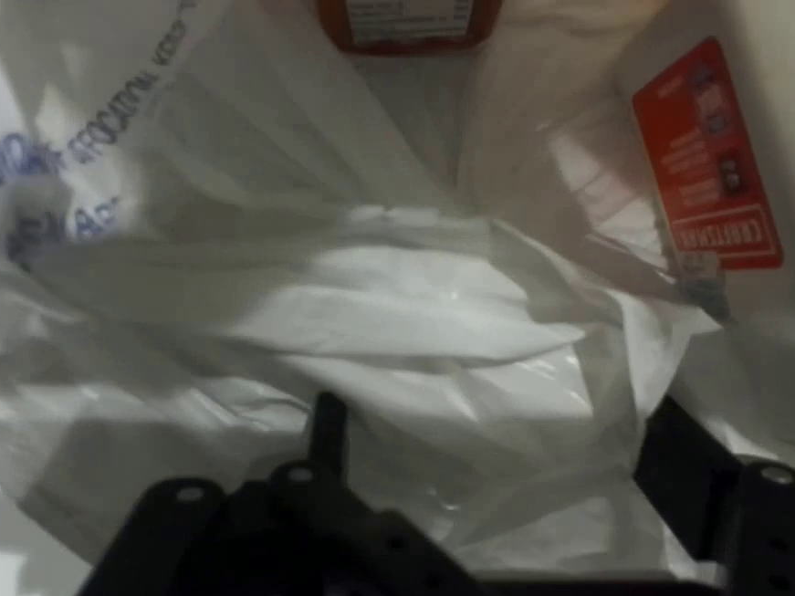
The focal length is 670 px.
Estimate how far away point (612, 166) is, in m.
0.162
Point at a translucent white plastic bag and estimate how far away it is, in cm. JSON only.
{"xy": [129, 229], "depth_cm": 16.1}
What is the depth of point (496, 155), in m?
0.163
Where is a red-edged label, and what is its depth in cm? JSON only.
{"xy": [688, 112], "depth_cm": 13.4}
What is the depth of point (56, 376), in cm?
16.1
